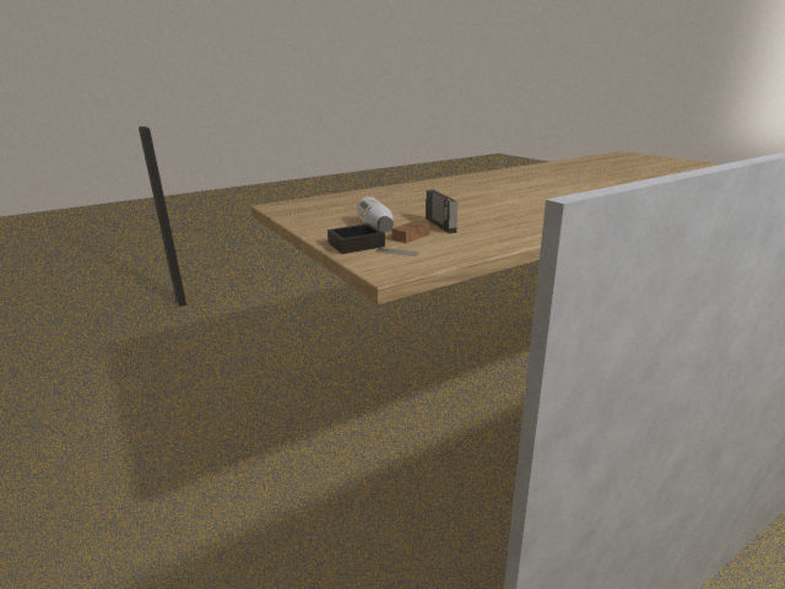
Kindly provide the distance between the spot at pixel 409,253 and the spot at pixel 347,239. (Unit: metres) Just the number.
0.12

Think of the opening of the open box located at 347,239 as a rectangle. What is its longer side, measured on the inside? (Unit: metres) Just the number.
0.07

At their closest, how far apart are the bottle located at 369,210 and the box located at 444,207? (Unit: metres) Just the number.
0.10

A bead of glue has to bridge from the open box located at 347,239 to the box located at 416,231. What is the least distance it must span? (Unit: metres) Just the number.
0.03

